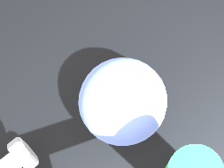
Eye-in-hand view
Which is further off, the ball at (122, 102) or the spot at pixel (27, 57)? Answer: the spot at pixel (27, 57)
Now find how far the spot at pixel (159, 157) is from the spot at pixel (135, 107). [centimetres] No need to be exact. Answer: approx. 5 centimetres
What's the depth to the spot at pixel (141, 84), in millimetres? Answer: approx. 190 millimetres
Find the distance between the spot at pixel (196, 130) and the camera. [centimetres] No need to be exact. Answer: approx. 22 centimetres
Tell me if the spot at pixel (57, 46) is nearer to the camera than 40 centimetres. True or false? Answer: true
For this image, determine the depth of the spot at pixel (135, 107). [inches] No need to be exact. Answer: approx. 7 inches
